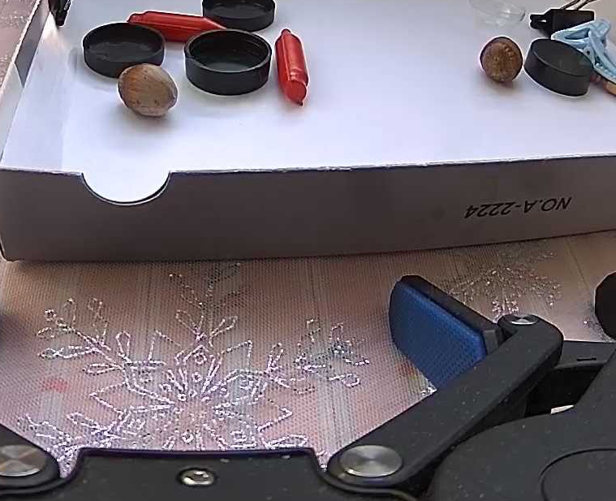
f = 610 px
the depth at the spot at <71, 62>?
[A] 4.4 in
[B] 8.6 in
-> B
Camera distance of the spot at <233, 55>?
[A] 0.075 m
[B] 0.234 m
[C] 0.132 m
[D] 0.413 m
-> B
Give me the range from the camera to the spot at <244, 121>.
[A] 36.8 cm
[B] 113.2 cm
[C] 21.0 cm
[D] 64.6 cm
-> C
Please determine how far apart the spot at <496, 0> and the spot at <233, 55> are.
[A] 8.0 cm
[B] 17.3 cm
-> B
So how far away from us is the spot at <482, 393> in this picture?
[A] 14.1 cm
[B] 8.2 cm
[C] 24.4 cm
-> B
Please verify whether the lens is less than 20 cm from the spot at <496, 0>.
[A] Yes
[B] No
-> B
